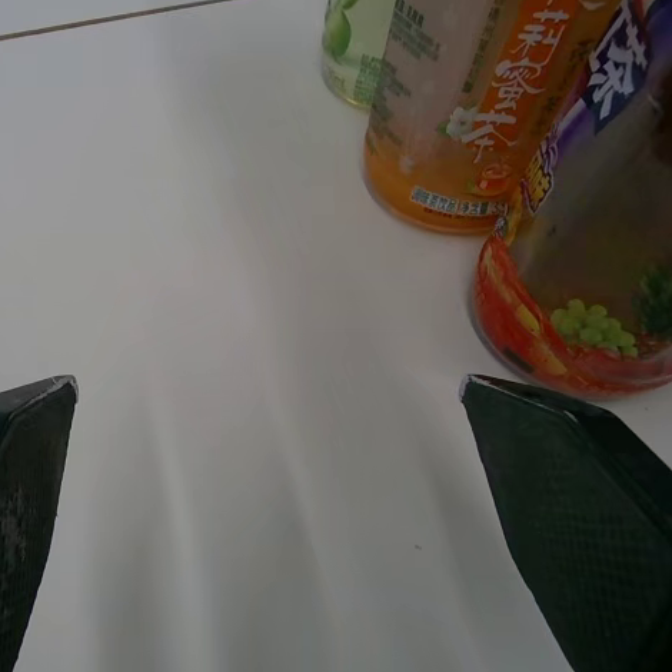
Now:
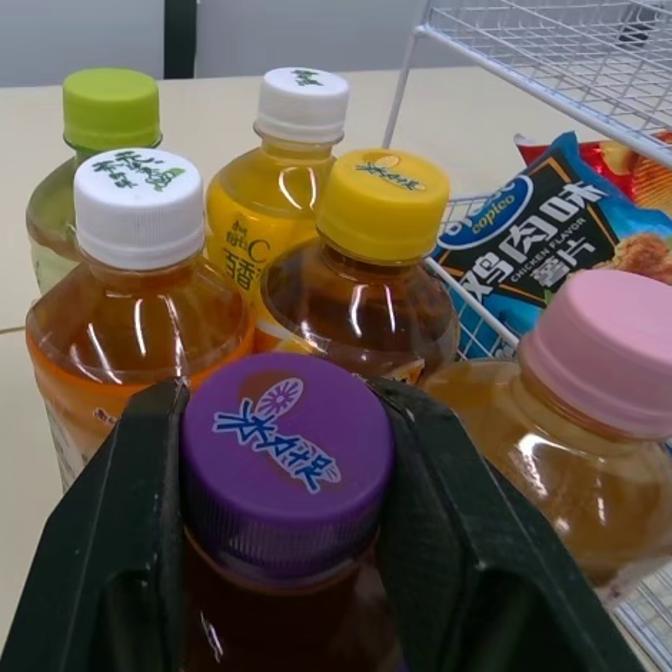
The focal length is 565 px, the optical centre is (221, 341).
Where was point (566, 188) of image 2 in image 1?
out of view
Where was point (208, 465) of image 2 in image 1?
moved
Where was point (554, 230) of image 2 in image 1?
out of view
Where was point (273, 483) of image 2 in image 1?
moved
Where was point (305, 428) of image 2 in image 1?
moved
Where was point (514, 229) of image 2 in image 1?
out of view
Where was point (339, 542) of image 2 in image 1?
on the gripper
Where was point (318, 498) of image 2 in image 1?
moved
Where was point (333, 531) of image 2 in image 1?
out of view
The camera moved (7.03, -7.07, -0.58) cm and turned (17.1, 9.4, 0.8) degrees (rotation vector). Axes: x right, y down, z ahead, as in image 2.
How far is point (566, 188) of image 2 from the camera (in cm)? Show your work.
Same point in image 1: out of view, so can't triangulate
Depth ≈ 25.3 cm
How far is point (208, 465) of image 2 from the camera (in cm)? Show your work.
Same point in image 1: it moved, so can't triangulate
Depth ≈ 7.6 cm
